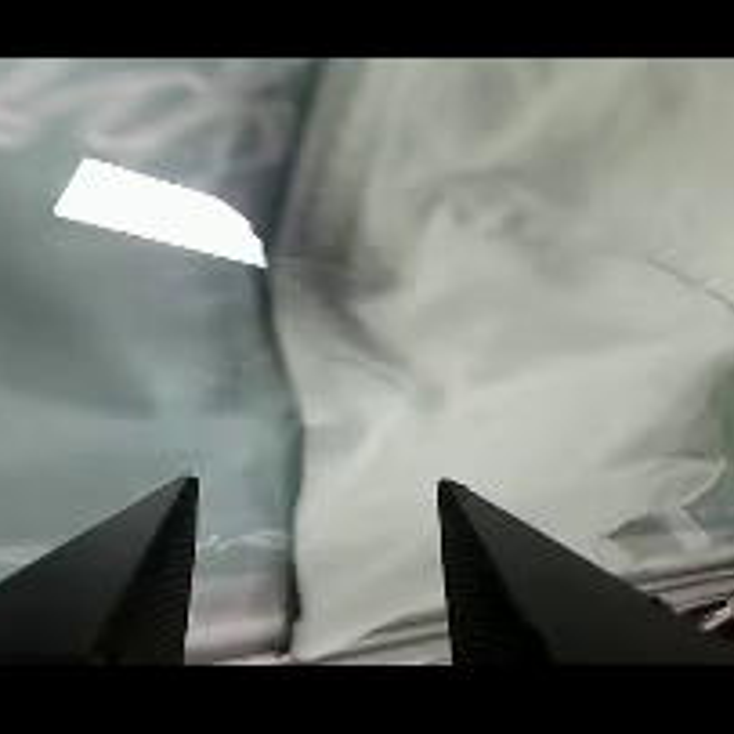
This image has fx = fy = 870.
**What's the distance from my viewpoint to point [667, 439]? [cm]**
34 centimetres

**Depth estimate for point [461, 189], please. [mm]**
172 millimetres

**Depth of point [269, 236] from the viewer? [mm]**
158 millimetres

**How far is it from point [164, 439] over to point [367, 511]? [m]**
0.09 metres

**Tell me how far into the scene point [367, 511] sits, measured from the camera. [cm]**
27 centimetres

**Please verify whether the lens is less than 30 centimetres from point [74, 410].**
yes

